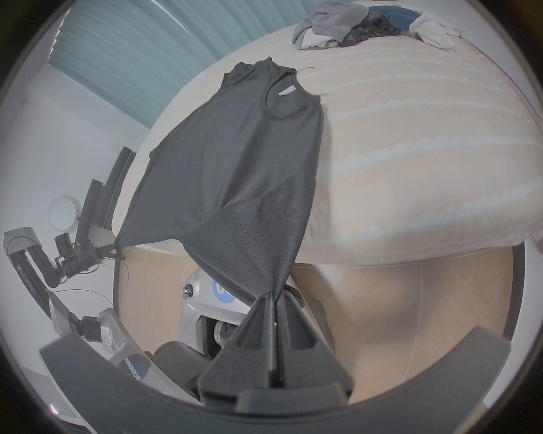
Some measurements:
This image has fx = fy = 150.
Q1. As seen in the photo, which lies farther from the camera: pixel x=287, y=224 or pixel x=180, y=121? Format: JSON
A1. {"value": "pixel x=180, y=121"}

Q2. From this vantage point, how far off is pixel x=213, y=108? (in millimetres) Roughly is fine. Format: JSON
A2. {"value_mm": 299}

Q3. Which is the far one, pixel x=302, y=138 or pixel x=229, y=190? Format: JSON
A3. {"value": "pixel x=229, y=190"}

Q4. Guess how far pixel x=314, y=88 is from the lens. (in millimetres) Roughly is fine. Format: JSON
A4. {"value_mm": 192}

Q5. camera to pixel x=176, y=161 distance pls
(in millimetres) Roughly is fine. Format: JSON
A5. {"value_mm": 297}

